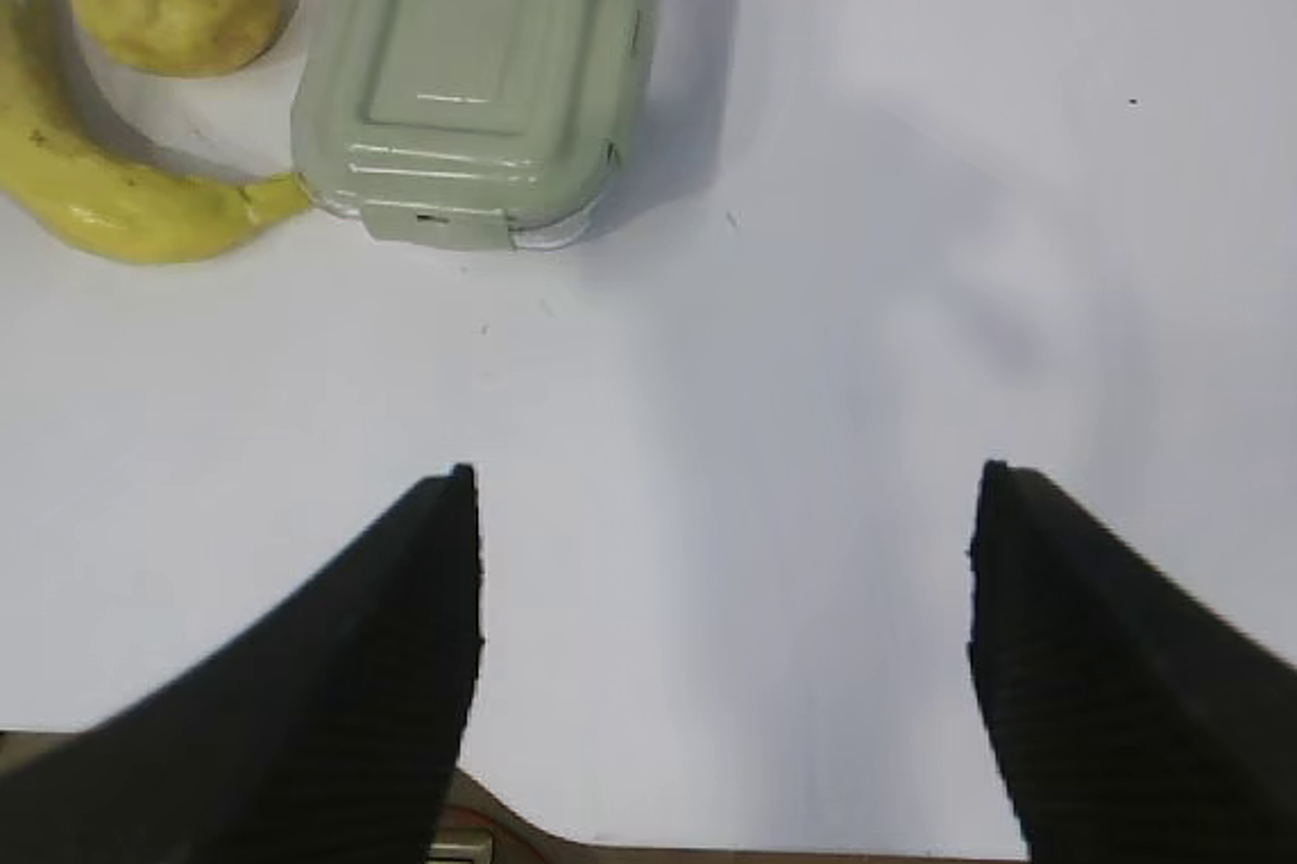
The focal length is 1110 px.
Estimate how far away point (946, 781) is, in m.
0.326
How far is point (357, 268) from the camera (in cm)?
38.8
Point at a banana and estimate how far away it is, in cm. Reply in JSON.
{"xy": [119, 207], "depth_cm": 36.3}
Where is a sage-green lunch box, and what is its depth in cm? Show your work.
Location: (470, 94)
Edges: (319, 16), (647, 75)
Span in pixels = sqrt((647 - 319)^2 + (75 - 16)^2) = 333 px
True span: about 10.6 cm
Distance = focal length * true span / span in pixels = 1110 * 10.6 / 333 = 35.3 cm
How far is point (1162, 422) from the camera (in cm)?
36.1
